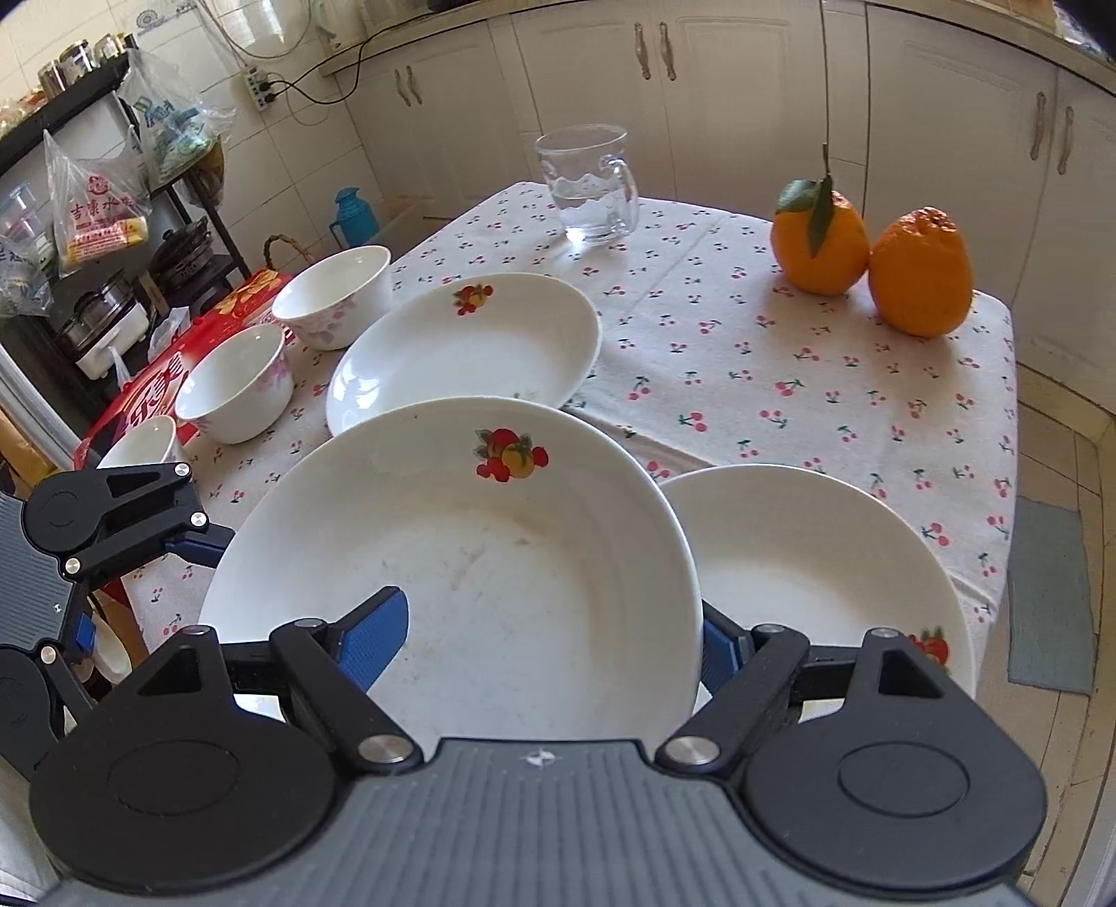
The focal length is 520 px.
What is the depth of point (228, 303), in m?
0.642
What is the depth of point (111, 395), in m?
0.993
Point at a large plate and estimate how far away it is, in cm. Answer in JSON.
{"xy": [548, 584], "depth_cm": 15.8}
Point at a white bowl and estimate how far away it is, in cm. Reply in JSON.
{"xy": [358, 291], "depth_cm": 36.5}
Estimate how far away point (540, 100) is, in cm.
109.3
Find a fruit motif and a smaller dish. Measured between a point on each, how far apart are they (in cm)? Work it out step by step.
Fruit motif: pixel (506, 455), depth ≈ 17.2 cm
Smaller dish: pixel (489, 335), depth ≈ 37.3 cm
Difference across the image ≈ 10.2 cm
Depth difference = 37.3 - 17.2 = 20.1 cm
Distance = sqrt(difference across the image^2 + depth difference^2) = sqrt(10.2^2 + 20.1^2) = 22.5 cm
